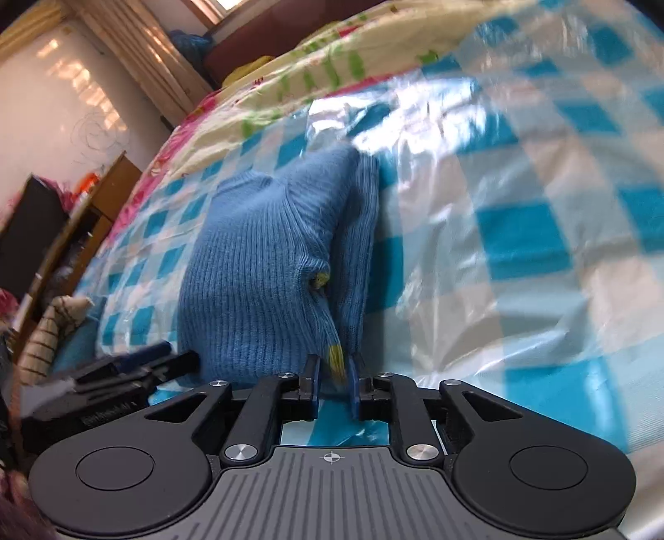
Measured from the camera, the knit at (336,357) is 16.0 cm away.
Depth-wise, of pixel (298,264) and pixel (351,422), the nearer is pixel (351,422).
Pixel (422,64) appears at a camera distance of 36.6 cm.
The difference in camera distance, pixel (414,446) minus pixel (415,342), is -11.8 cm.
